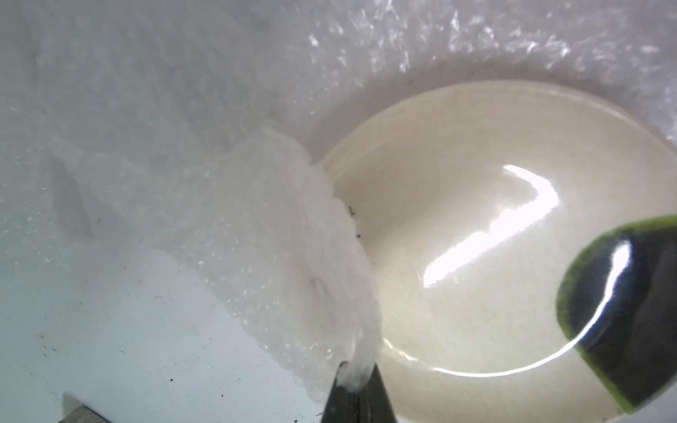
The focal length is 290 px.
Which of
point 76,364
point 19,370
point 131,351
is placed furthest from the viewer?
point 19,370

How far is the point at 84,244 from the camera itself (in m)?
0.204

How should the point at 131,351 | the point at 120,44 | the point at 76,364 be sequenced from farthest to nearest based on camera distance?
the point at 76,364, the point at 131,351, the point at 120,44

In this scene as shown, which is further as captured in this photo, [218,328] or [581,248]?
[218,328]

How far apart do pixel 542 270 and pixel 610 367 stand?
0.054 meters

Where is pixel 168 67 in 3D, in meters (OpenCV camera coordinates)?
(-0.073, -0.059, 0.132)

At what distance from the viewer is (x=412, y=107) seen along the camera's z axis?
10.3 cm

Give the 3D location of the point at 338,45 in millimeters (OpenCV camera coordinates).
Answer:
(0, -56, 105)

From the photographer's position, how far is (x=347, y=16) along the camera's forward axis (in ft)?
0.329

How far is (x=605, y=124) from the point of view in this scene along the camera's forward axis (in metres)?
0.083

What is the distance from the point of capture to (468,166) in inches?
3.99

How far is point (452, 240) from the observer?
0.375ft

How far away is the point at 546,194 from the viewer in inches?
3.74

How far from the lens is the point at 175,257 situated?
18.0 centimetres

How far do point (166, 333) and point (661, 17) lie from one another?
0.948ft

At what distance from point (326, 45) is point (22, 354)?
0.424 meters

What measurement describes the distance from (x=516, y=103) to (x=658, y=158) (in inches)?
1.80

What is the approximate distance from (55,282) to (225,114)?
215 millimetres

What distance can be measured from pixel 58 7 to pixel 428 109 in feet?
0.550

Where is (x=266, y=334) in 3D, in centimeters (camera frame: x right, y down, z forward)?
(-4.4, 7.2, 18.3)

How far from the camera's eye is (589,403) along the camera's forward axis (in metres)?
0.117

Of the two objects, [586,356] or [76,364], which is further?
[76,364]

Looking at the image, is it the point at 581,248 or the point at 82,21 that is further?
the point at 82,21
